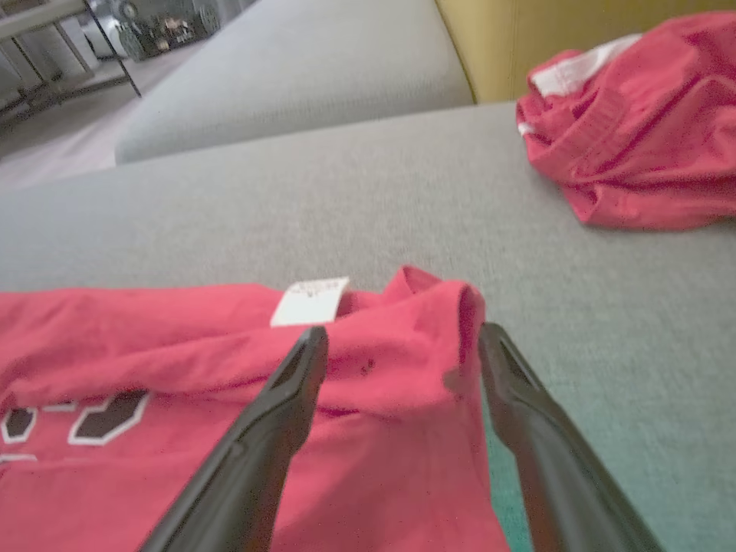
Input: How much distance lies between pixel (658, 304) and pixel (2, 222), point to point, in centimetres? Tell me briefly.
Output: Estimated: 49.8 centimetres.
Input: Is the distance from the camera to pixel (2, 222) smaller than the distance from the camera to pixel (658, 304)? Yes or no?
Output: No.
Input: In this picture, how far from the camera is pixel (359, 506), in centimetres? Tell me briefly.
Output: 11.1 centimetres.
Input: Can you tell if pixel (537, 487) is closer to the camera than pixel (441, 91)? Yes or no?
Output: Yes.
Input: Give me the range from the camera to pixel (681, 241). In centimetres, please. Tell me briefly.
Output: Somewhere near 17.3 centimetres.
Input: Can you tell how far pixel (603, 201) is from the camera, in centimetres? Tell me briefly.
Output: About 18.1 centimetres from the camera.
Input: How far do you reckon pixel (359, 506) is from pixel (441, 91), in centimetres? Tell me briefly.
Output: Best guess: 54.4 centimetres.
